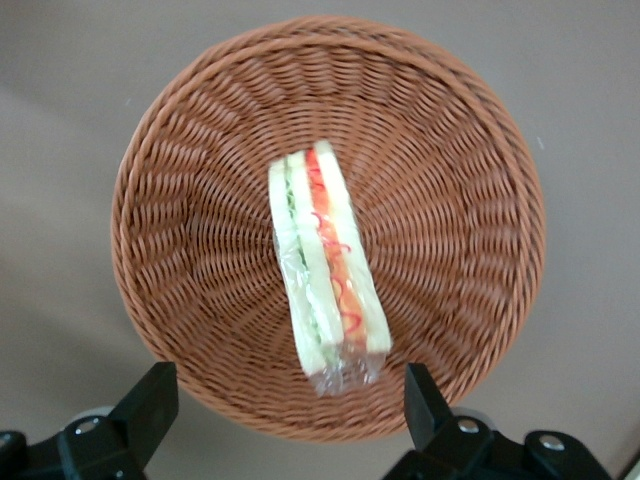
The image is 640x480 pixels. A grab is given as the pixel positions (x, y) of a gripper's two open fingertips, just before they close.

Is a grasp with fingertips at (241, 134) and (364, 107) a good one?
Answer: No

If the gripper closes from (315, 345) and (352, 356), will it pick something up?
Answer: No

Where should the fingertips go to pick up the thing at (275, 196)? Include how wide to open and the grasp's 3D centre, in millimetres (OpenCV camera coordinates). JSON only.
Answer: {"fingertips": [[269, 285], [384, 251]], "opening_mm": 71, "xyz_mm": [2, 14, 229]}

